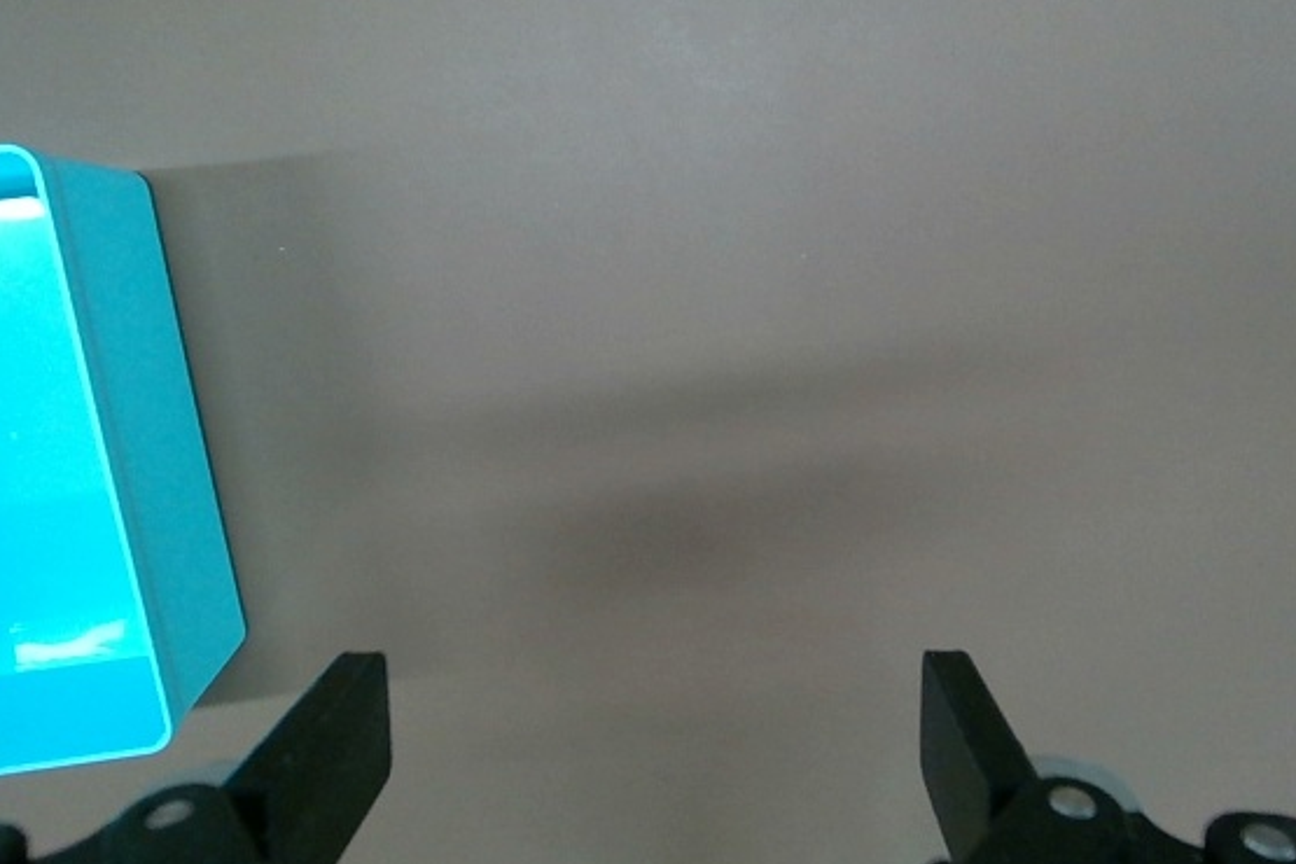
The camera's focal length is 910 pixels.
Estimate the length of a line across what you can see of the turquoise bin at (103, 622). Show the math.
Physical span ≈ 32.4 cm
Opposite edges: (102, 169), (102, 757)
Apparent span = 757 - 169 = 588 px
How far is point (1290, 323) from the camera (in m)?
0.56
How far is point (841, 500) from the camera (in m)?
0.57
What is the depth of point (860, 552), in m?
0.57
